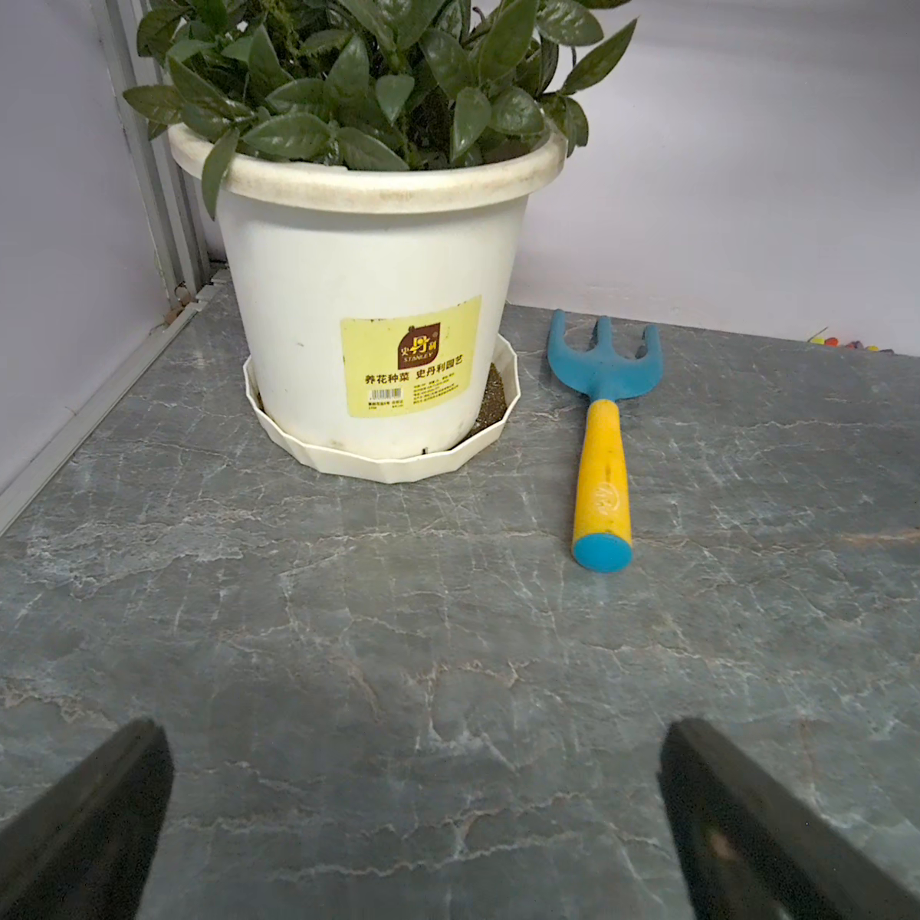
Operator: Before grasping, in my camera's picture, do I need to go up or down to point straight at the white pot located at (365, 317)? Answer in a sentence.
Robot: In my own camera frame, to point at the white pot located at (365, 317) I have to go up.
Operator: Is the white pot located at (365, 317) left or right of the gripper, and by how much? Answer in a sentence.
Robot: The lateral shift required before the jaws line up with the white pot located at (365, 317) is 1.6 cm left.
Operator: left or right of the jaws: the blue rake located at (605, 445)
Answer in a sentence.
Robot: Horizontally, the blue rake located at (605, 445) is offset from the gripper to the right.
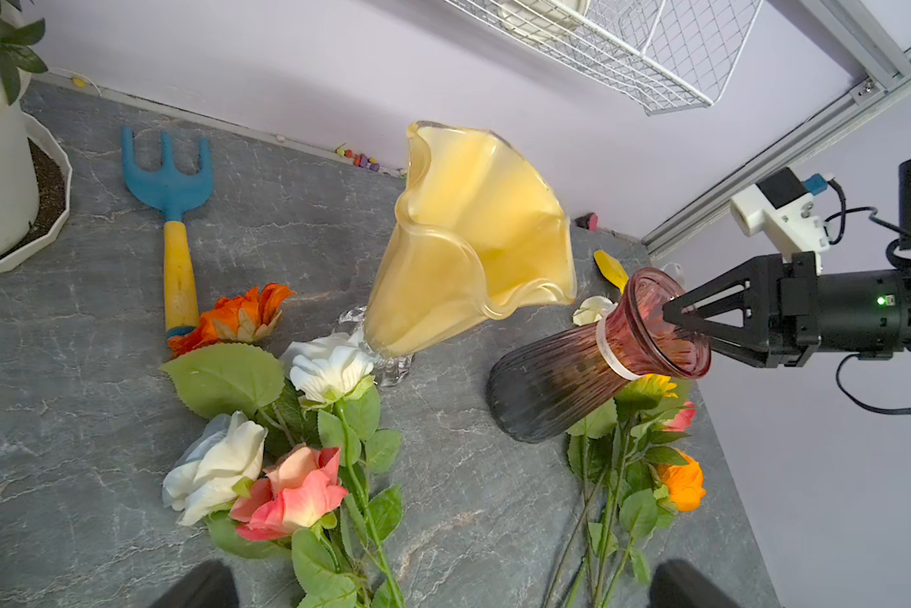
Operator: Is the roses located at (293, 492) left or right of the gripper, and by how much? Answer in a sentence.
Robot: The lateral shift required before the jaws line up with the roses located at (293, 492) is 10.2 cm left.
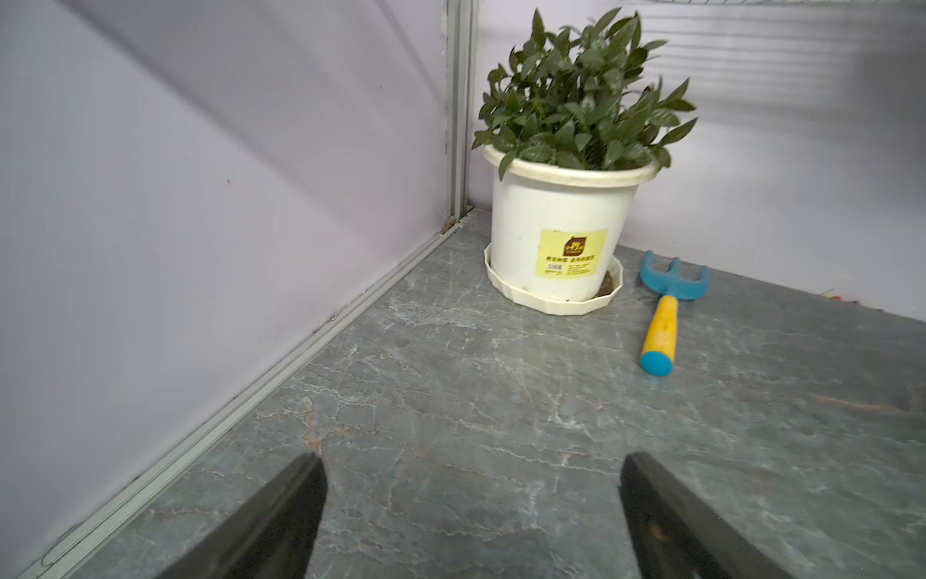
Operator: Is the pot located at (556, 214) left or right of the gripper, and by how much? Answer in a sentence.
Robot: The lateral shift required before the jaws line up with the pot is 8.1 cm right.
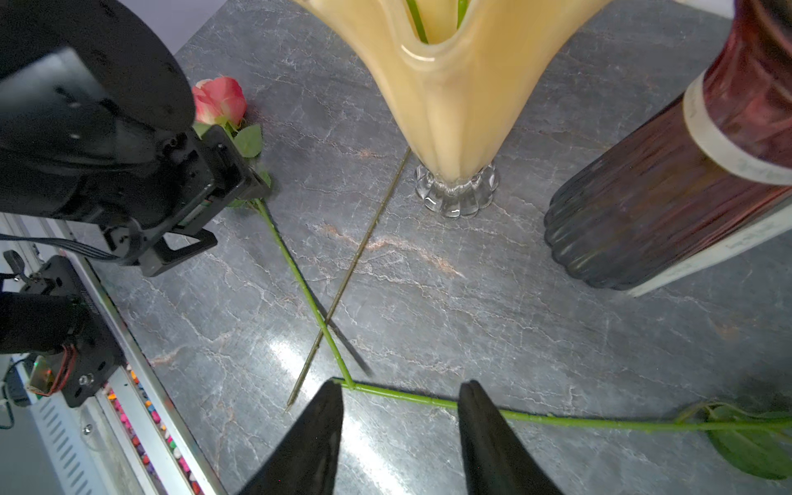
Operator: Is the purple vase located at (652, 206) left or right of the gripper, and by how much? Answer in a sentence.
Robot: The lateral shift required before the jaws line up with the purple vase located at (652, 206) is 14.5 cm right.
